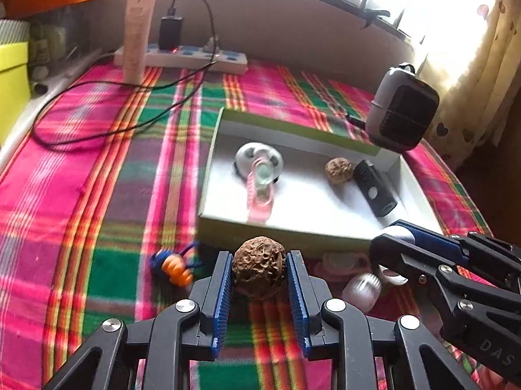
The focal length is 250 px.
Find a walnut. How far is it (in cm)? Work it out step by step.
Pixel: (260, 260)
Endpoints: (258, 237), (258, 299)
Size in the image = 299 - 237 = 62 px
Physical size ≈ 2.9 cm
Depth = focal length · physical size / size in the image = 250 · 2.9 / 62 = 11.7 cm
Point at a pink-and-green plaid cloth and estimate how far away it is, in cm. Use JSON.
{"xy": [69, 227], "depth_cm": 15.0}
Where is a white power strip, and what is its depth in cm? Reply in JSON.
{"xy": [191, 58], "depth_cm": 37.9}
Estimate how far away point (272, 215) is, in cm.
21.2
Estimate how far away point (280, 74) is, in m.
0.483
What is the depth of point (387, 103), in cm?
32.9
